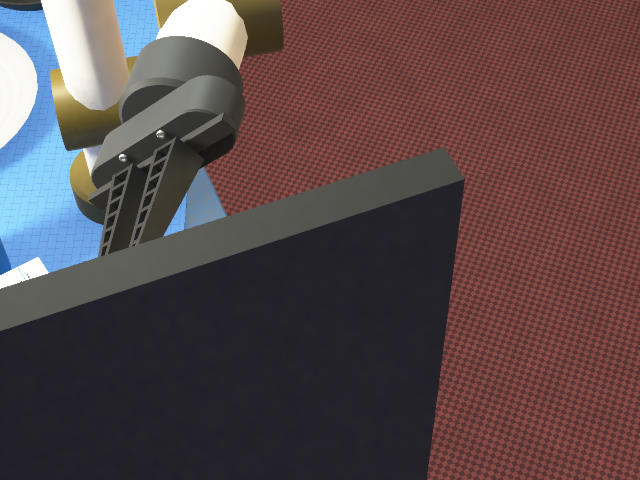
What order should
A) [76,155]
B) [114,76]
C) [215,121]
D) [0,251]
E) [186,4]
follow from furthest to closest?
[76,155]
[0,251]
[114,76]
[186,4]
[215,121]

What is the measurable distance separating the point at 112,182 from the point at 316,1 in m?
2.088

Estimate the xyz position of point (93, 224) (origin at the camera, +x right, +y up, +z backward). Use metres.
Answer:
(-0.212, 0.015, -1.015)

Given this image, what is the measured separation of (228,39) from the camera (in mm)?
667

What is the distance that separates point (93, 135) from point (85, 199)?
0.086 m

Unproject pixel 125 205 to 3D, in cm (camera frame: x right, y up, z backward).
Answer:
(-10.9, 1.9, -60.4)

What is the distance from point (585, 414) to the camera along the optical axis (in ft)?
6.260

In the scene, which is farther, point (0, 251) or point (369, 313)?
point (0, 251)

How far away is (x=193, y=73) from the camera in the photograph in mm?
625

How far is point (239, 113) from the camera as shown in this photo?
607mm

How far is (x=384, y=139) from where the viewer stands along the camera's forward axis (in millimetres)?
2340

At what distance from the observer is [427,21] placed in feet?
8.474

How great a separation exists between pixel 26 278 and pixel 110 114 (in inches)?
6.35

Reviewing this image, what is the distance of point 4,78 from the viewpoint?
1.128 meters

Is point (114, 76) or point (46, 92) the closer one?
point (114, 76)

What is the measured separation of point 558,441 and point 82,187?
115.3 centimetres

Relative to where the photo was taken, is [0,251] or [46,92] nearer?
[0,251]

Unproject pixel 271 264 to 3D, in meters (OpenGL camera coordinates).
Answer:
(-0.020, -0.010, -0.446)

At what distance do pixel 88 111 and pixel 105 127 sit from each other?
0.020 m

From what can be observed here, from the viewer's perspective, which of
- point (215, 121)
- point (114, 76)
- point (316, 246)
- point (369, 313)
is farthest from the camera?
point (114, 76)

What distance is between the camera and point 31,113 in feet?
3.641

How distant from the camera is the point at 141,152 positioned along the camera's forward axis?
62.1 centimetres

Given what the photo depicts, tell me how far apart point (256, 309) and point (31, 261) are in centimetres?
53.6
